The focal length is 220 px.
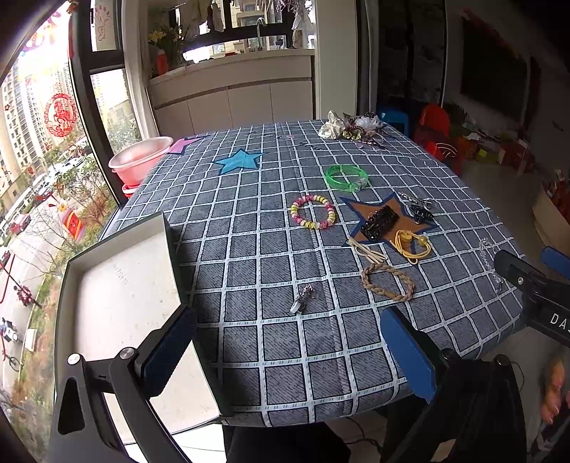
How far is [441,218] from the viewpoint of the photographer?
0.294 m

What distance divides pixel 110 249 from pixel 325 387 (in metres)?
0.353

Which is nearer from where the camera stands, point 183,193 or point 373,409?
point 373,409

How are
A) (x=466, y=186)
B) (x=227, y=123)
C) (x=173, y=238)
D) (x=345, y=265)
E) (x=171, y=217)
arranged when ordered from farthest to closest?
(x=227, y=123) > (x=466, y=186) > (x=171, y=217) > (x=173, y=238) > (x=345, y=265)

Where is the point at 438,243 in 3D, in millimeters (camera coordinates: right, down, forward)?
(212, -1, 259)

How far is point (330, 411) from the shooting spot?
145 millimetres

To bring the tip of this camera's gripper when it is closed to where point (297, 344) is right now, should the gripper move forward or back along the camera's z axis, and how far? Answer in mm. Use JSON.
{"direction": "forward", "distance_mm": 57}

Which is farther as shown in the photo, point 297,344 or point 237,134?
point 237,134

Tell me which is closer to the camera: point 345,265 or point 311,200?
point 345,265

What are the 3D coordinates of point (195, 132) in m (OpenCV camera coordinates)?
(-0.655, -0.791, 1.324)

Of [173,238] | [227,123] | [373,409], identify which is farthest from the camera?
[227,123]

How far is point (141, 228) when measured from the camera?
0.288 m

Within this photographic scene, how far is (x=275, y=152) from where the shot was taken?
1.566 ft

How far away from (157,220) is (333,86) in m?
1.371

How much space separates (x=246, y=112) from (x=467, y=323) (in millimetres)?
1570

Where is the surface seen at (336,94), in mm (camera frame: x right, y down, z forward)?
(316, -969, 1170)

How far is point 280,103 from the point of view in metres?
1.274

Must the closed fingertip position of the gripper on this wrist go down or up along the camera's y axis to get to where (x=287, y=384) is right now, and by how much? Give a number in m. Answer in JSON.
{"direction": "down", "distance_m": 0.087}

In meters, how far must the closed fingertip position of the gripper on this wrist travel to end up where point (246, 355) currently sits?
0.093

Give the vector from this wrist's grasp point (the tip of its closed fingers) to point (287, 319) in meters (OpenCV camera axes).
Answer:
(0.000, 0.039, 0.075)

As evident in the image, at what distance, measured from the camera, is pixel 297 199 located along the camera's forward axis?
337 millimetres

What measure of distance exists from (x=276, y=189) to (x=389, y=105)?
1758 mm

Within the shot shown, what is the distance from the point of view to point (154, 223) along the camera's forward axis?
0.295m

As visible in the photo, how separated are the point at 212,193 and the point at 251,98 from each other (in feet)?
4.042

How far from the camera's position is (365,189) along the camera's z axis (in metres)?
0.354

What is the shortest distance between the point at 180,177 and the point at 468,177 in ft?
7.071

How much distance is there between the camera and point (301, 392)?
0.156m
